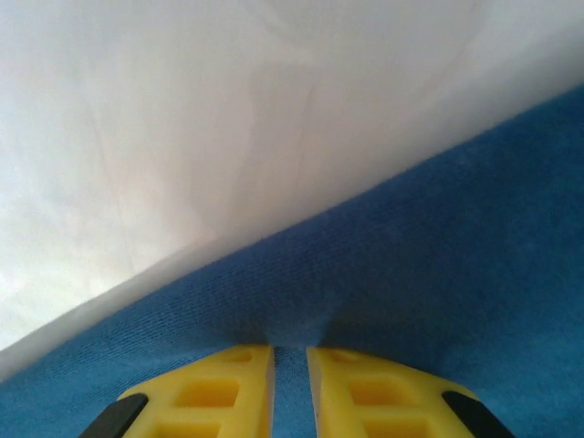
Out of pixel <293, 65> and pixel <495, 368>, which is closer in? pixel <293, 65>
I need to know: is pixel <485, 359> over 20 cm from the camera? nope
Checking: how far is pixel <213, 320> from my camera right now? about 8.3 cm
